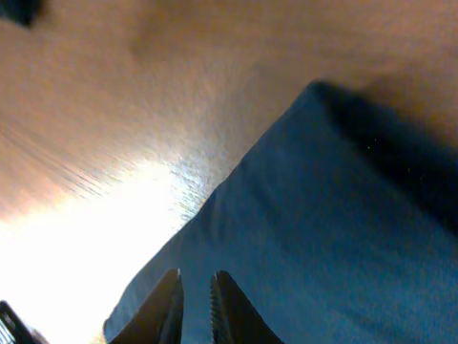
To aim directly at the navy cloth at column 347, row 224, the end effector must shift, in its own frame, down.
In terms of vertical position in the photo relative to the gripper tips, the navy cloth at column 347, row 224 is further up.
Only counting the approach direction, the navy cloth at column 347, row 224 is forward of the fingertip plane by 6.8 cm.
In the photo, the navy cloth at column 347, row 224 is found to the right of the gripper.
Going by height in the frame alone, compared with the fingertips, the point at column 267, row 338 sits lower.
